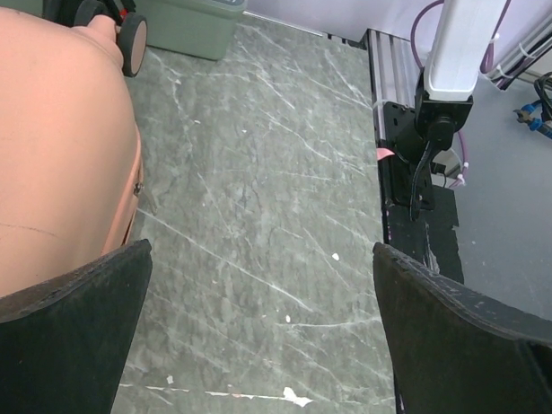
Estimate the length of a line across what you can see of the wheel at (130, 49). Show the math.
Physical span ≈ 5.2 cm
Endpoints: (128, 76), (133, 13)
Apparent span = √((133 - 128)² + (76 - 13)²) = 63 px
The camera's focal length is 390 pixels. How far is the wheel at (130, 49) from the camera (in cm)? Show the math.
Depth = focal length × physical span / apparent span = 390 × 5.2 / 63 = 32.2 cm
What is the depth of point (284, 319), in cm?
44.8
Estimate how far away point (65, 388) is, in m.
0.090
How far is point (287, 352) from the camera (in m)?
0.432
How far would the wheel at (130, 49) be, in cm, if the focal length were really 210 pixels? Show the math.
Depth = focal length × physical span / apparent span = 210 × 5.2 / 63 = 17.3 cm
